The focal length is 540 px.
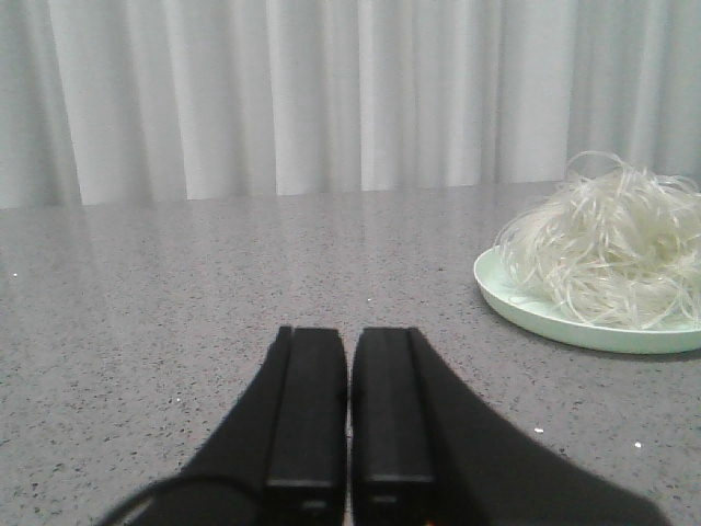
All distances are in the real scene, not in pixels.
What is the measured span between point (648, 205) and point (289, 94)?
0.524 m

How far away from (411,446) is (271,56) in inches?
28.59

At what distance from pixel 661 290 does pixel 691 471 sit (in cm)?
14.0

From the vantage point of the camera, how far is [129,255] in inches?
22.12

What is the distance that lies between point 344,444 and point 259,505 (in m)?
0.019

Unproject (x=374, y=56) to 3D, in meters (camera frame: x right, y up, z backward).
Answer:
(0.031, 0.250, -0.739)

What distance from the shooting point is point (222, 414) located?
0.944 feet

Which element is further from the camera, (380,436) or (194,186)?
(194,186)

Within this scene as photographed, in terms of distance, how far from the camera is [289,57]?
0.742m

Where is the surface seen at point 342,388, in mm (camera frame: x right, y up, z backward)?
(-2, -26, -94)

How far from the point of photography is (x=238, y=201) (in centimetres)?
78.4

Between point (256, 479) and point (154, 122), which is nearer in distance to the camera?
point (256, 479)

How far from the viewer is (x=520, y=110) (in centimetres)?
79.0

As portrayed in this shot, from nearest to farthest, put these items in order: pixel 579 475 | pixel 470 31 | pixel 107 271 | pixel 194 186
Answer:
pixel 579 475
pixel 107 271
pixel 470 31
pixel 194 186

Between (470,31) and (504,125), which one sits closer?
(470,31)

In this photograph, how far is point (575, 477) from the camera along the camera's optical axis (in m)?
0.067

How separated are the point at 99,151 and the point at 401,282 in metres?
0.544

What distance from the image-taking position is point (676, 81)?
2.575 ft

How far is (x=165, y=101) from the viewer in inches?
30.11

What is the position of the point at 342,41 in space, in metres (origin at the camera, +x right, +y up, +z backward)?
(-0.013, 0.275, -0.750)

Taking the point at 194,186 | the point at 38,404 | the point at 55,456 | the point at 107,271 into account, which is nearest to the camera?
the point at 55,456

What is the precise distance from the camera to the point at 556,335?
33.6cm

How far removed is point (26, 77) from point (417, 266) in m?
0.629
